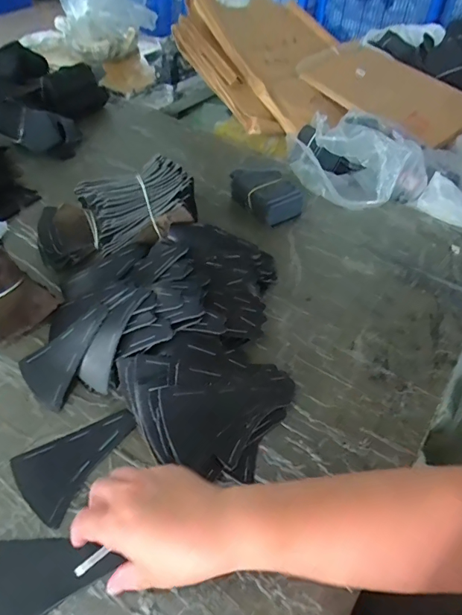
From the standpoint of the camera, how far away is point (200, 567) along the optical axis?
30.2 centimetres

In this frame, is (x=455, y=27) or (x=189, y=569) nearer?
(x=189, y=569)

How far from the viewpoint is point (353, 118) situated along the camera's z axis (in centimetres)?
74.9

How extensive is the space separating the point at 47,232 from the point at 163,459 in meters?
0.357

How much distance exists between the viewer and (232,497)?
0.326 meters

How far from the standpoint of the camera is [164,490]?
1.076ft

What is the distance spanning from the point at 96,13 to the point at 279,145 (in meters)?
0.597

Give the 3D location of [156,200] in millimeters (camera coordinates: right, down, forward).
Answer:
(-103, -148, 601)

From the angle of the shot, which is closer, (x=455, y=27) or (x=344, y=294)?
(x=344, y=294)

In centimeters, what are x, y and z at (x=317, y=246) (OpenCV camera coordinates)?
(12.8, -9.2, 64.6)

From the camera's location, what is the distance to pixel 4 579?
36.4cm

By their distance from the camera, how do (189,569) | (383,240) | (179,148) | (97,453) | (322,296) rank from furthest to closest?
(179,148)
(383,240)
(322,296)
(97,453)
(189,569)

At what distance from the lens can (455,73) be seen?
3.362 ft

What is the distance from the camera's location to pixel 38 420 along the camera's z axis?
0.461 meters

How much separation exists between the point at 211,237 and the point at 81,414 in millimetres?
273

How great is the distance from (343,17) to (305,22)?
4.340 feet

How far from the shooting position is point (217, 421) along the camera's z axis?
41.2 centimetres

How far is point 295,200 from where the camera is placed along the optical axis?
66.4 centimetres

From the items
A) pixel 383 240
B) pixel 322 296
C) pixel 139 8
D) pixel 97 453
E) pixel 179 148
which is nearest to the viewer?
pixel 97 453

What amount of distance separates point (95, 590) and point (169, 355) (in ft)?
0.705

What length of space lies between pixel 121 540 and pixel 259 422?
175 mm

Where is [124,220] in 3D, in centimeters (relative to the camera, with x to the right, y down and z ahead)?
(-14.6, -12.0, 59.3)

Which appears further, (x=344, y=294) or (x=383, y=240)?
(x=383, y=240)
